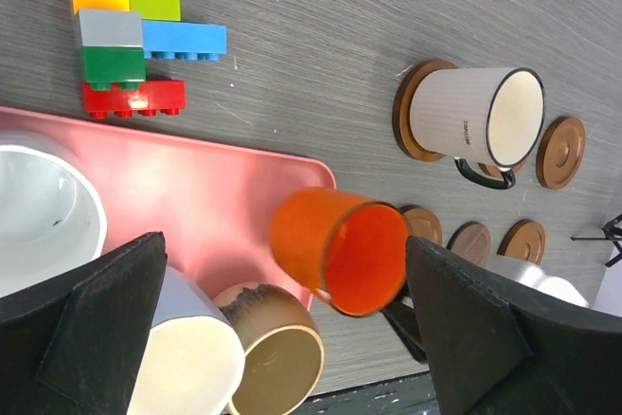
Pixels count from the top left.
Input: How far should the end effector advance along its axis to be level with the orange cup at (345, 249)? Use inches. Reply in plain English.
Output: 4.4 inches along the approach axis.
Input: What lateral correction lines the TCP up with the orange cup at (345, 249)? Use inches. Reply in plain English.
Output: For the orange cup at (345, 249): 2.0 inches to the right.
